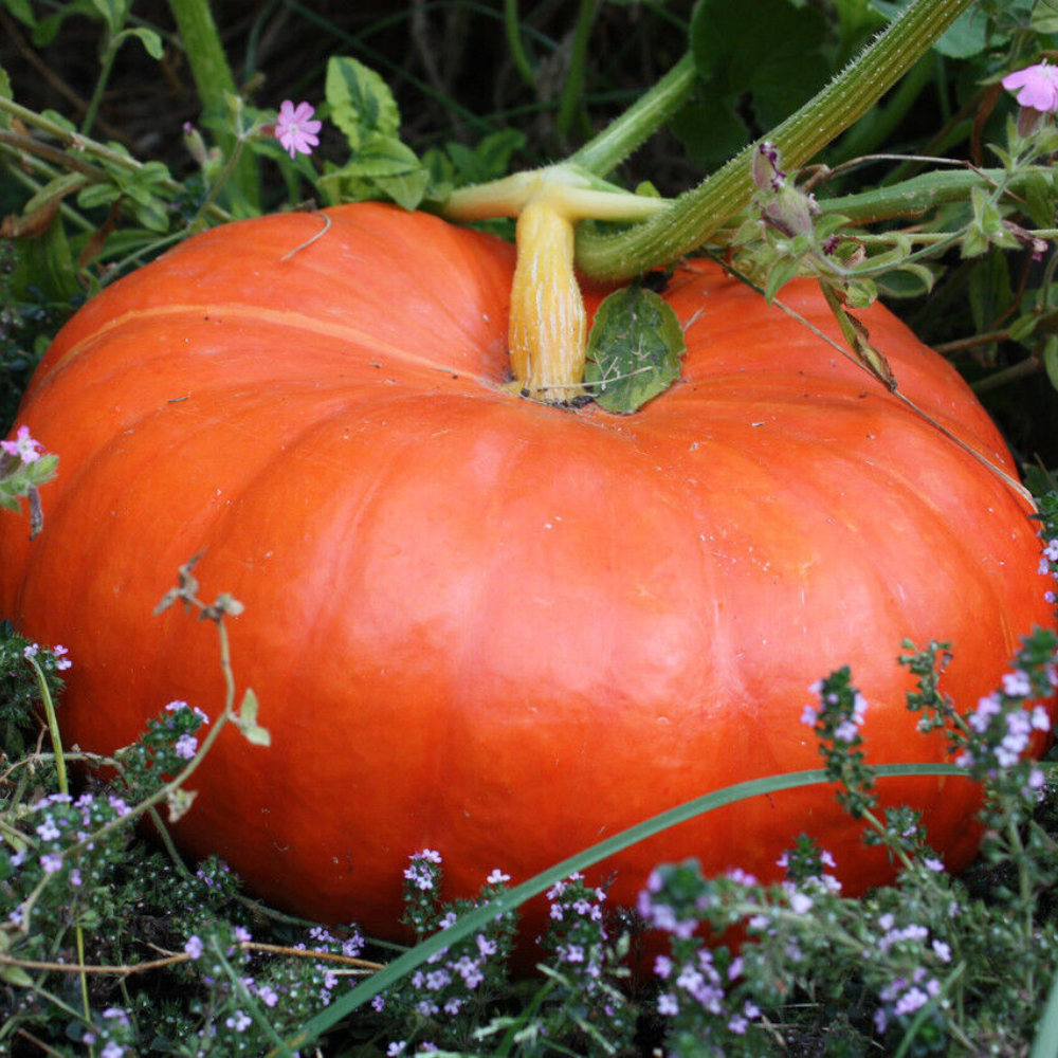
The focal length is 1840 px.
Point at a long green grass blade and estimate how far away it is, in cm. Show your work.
Location: (579, 864)
Endpoints: (293, 1039), (949, 764)
Size in the image = sqrt((949 - 293)^2 + (1039 - 764)^2) = 711 px
True size: about 18.7 cm
Depth = focal length * true size / size in the image = 1840 * 18.7 / 711 = 48.4 cm
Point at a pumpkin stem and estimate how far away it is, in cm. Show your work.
Location: (547, 267)
Endpoints: (547, 400), (551, 167)
Size in the image = sqrt((551 - 547)^2 + (400 - 167)^2) = 233 px
True size: about 8.2 cm
Depth = focal length * true size / size in the image = 1840 * 8.2 / 233 = 64.8 cm
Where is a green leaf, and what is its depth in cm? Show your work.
Location: (633, 349)
Endpoints: (616, 412), (649, 290)
Size in the image = sqrt((649 - 616)^2 + (412 - 290)^2) = 126 px
True size: about 4.4 cm
Depth = focal length * true size / size in the image = 1840 * 4.4 / 126 = 64.3 cm
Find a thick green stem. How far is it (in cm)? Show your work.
Location: (923, 193)
Endpoints: (823, 212), (1050, 169)
Size in the image = sqrt((1050 - 823)^2 + (212 - 169)^2) = 231 px
True size: about 7.8 cm
Depth = focal length * true size / size in the image = 1840 * 7.8 / 231 = 62.1 cm
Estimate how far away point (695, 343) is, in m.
0.65
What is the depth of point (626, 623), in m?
0.53
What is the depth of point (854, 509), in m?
0.56
